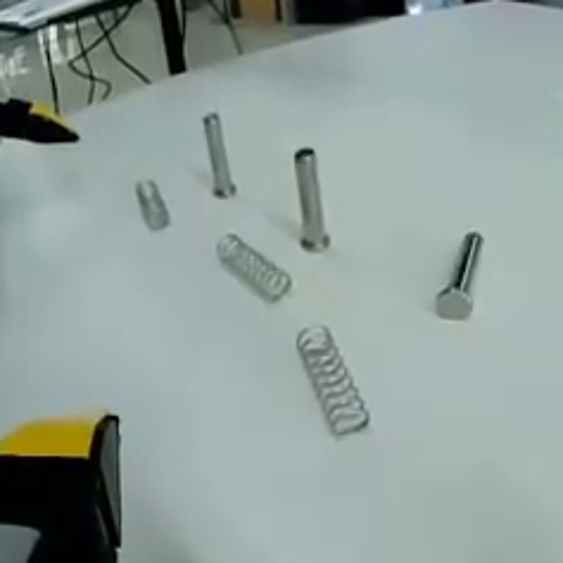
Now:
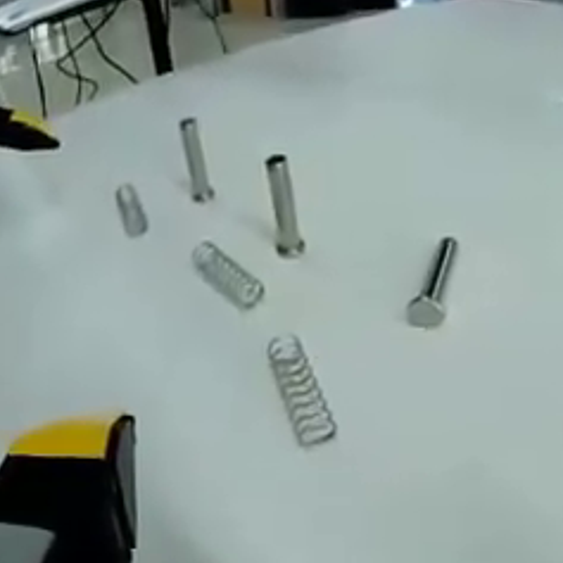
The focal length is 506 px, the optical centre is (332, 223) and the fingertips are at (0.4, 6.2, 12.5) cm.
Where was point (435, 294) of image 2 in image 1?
[462, 286]
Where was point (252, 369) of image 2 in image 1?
[280, 360]
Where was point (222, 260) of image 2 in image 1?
[247, 252]
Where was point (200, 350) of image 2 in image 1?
[226, 341]
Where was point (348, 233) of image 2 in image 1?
[372, 230]
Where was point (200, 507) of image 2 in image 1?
[195, 505]
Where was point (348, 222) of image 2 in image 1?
[371, 218]
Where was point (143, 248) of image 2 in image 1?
[164, 241]
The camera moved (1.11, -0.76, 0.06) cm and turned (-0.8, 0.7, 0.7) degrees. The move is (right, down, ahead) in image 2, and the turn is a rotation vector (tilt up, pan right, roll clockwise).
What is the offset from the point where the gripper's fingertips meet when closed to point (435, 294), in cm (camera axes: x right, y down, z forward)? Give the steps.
Same point in image 1: (462, 286)
Lens distortion: too large to triangulate
Depth ≈ 25.2 cm
Right of the camera = (x - centre x) · depth / focal length = (435 - 332) · 25.2 / 506 = 5.1 cm
Down from the camera = (y - centre y) · depth / focal length = (294 - 223) · 25.2 / 506 = 3.5 cm
Offset = (right, down, depth) - fingertips = (5.1, 3.5, 25.2) - (0.4, 6.2, 12.5) = (4.7, -2.7, 12.7) cm
If I closed now, would that point be between the fingertips? no
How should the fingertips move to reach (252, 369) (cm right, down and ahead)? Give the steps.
Same point in image 1: (280, 360)
Lens distortion: small
Without the rotation = (280, 360) rotated by (0.8, -0.7, -0.7) degrees = (276, 353)
Parallax in x = 276 - 252 = 24 px
Pixels from centre = 276 - 332 = -56 px
Depth = (focal length · move right - pixels from centre · move ahead) / parallax = (506 · 1.11 - (-56) · 0.06) / 24 = (561.66 - (-3.36)) / 24 = 565.02 / 24 = 23.5 cm
Right of the camera ≈ -3.8 cm
Down from the camera ≈ 7.1 cm
Offset = (right, down, depth) - fingertips = (-3.8, 7.1, 23.5) - (0.4, 6.2, 12.5) = (-4.2, 0.9, 11.0) cm
If I closed now, would that point be between the fingertips? no
